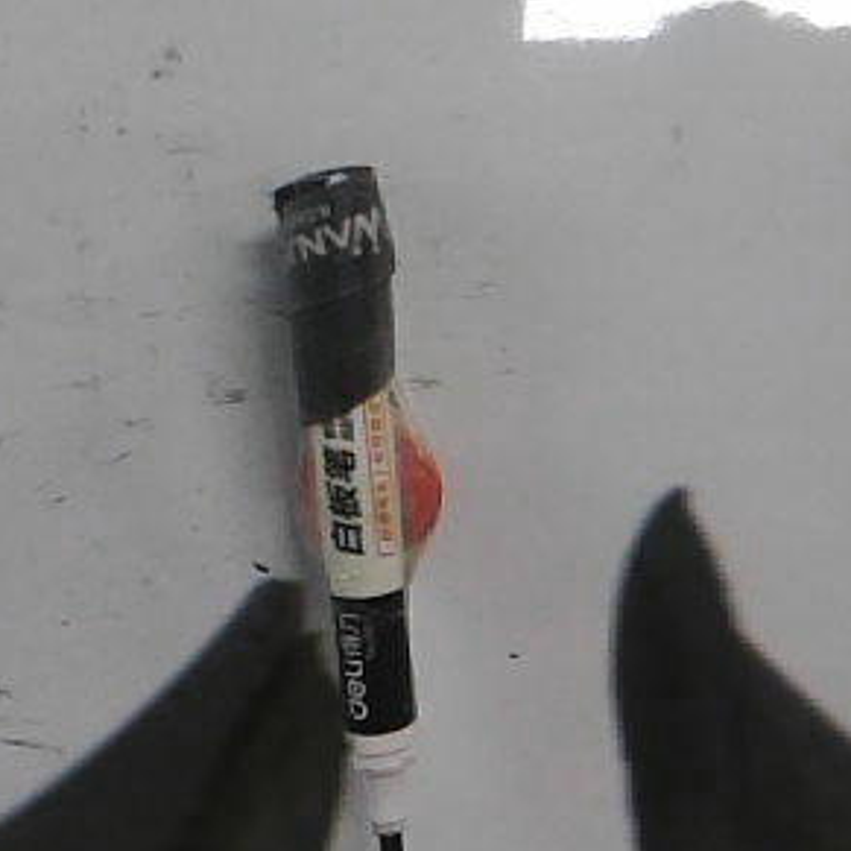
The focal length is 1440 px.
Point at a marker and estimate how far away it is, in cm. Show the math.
Position in the image: (369, 475)
Opposite edges: (307, 177), (414, 725)
Size in the image = sqrt((414 - 307)^2 + (725 - 177)^2) = 558 px
Actual size: about 10.9 cm
Depth = focal length * actual size / size in the image = 1440 * 10.9 / 558 = 28.1 cm
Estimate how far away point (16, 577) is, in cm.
29.8
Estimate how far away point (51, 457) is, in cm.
29.5
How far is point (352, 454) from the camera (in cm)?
27.0
